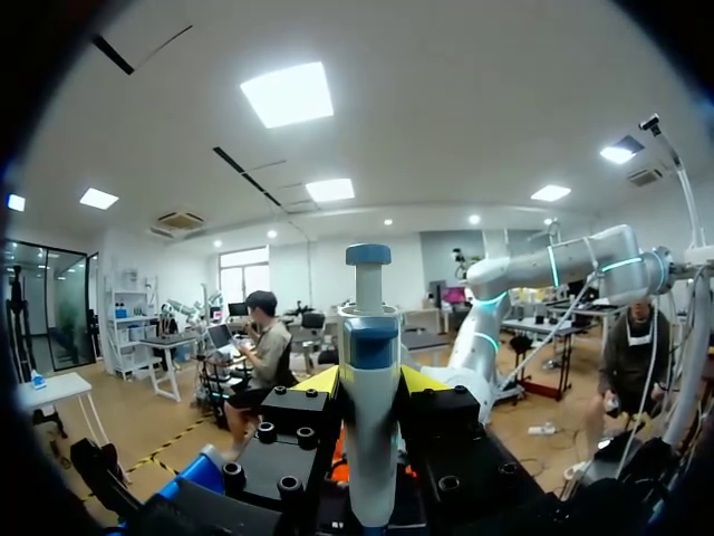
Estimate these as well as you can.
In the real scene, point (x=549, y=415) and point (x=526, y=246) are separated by 535 cm, point to point.
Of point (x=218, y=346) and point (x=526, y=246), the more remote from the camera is point (x=526, y=246).
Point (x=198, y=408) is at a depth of 187 cm.
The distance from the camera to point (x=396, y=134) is 196 cm.
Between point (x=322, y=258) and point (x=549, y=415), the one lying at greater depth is point (x=322, y=258).
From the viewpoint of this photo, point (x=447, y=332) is 484 cm away.
